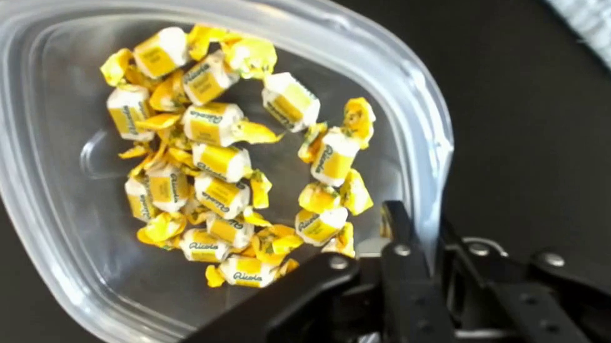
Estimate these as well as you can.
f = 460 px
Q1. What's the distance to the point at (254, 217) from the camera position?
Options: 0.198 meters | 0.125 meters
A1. 0.198 meters

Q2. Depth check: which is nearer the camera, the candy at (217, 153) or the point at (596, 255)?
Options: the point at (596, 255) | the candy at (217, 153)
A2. the candy at (217, 153)

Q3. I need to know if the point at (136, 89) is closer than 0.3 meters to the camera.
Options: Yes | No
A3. Yes

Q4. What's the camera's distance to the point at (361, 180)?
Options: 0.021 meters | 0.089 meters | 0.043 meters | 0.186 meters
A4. 0.186 meters

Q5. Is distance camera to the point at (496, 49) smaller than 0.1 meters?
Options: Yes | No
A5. No

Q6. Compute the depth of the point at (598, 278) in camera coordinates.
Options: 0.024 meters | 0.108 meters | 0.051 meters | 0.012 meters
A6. 0.108 meters

